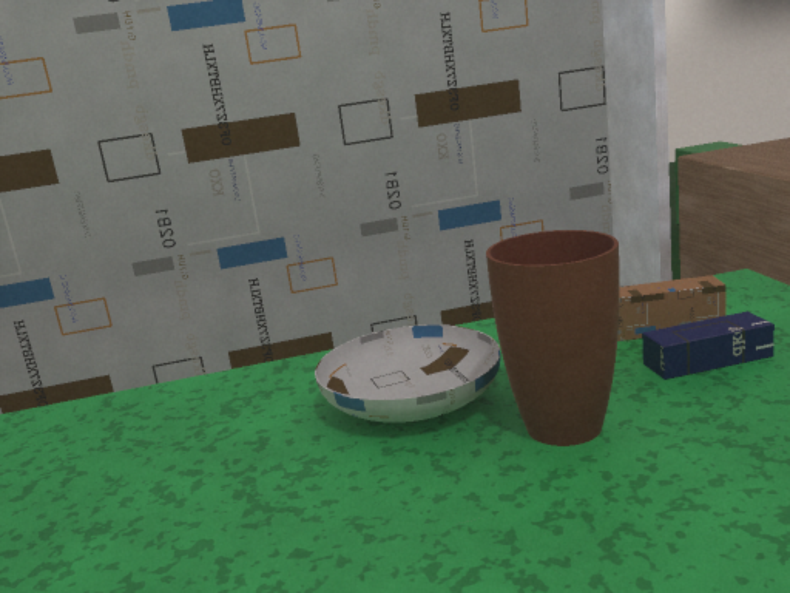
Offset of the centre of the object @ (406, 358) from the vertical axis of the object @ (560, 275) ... 113 millimeters
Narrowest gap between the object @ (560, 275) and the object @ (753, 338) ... 62 millimeters
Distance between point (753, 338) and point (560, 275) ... 200 millimeters
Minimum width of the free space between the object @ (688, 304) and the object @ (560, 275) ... 104 millimeters
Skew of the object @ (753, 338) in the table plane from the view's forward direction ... 81 degrees
